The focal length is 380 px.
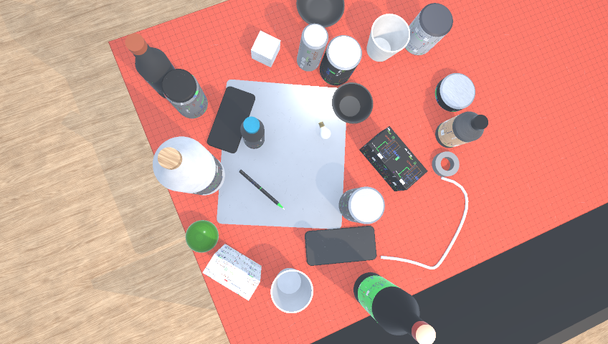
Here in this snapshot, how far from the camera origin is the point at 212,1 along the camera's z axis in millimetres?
1702

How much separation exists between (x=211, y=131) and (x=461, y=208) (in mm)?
597

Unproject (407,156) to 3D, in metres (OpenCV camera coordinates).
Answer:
(0.218, -0.032, 0.807)

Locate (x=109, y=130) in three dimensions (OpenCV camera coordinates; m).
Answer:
(-0.816, -0.176, 1.612)

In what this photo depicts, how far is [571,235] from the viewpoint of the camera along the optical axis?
1.09 m

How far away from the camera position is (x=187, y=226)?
32.65 inches

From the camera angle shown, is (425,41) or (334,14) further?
(334,14)

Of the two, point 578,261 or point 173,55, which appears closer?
point 173,55

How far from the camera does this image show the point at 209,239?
2.536 feet

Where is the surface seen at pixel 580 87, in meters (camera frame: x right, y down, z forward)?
(0.681, -0.209, 0.948)

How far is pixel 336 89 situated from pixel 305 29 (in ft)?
0.51

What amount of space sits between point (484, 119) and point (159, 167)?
0.61 m

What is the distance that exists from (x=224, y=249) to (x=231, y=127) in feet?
0.87

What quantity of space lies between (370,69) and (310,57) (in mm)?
173

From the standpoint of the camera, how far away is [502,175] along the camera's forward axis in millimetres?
909

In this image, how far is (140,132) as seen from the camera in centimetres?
162.3

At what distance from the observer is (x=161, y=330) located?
1565mm

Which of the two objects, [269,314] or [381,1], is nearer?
[269,314]

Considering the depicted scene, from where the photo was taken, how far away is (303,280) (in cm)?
81.1

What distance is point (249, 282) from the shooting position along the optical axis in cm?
66.3

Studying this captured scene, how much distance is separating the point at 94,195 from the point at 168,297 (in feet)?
1.70
